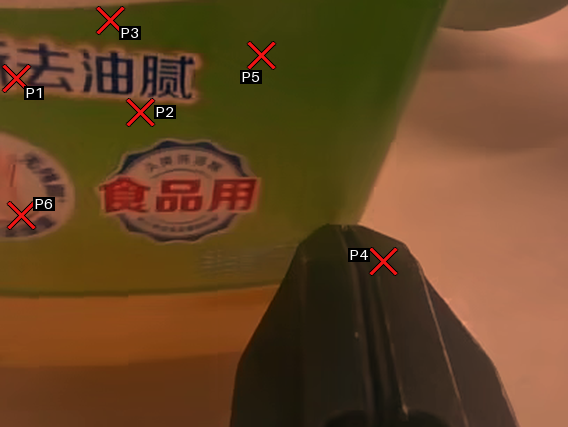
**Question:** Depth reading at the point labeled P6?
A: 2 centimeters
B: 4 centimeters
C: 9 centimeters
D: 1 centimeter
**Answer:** C

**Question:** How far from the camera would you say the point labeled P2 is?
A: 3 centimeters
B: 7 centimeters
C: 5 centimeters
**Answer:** B

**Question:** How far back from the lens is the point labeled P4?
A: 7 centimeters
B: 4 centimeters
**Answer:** A

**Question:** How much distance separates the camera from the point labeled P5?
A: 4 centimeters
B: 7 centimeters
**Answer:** B

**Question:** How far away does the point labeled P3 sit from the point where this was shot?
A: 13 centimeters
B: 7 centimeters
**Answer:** B

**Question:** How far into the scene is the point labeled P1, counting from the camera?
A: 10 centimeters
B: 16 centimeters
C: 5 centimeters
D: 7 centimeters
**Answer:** D

